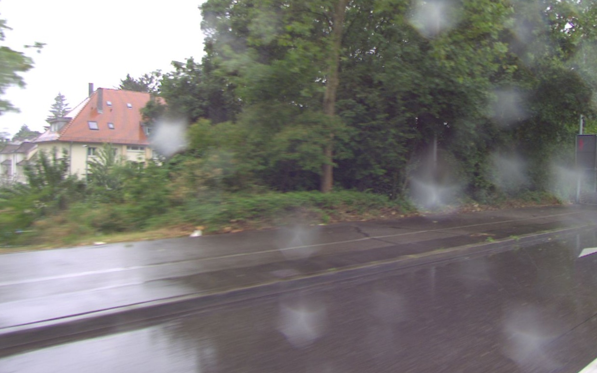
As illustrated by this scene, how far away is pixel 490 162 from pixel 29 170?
2186 cm

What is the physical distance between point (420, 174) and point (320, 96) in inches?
181

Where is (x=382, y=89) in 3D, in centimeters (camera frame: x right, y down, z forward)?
(243, -272, 1383)

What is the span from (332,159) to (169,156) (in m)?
9.83

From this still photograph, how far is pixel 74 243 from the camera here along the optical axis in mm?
8053

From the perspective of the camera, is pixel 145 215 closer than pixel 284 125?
Yes

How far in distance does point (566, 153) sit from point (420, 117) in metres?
15.3

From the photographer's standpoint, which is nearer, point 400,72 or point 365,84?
point 400,72

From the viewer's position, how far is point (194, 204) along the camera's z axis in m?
10.6

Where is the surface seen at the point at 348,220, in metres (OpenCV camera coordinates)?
(1.27, 0.83, 12.30)

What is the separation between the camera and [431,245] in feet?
30.0

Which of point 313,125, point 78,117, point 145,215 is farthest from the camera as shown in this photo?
point 78,117

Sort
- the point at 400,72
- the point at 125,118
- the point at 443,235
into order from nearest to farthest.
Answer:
the point at 443,235, the point at 400,72, the point at 125,118

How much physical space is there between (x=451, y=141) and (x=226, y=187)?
8.70 meters

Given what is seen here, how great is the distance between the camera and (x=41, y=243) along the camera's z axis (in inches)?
312

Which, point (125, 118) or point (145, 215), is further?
point (125, 118)

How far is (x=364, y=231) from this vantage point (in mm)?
10635

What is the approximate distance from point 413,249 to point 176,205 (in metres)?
5.14

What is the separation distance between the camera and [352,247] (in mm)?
8536

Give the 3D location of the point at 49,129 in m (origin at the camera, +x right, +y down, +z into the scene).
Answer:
(-28.78, -6.34, 54.23)

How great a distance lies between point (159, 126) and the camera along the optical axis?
22117 millimetres

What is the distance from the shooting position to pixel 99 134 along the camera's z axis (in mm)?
51055

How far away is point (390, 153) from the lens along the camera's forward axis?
13.6 meters
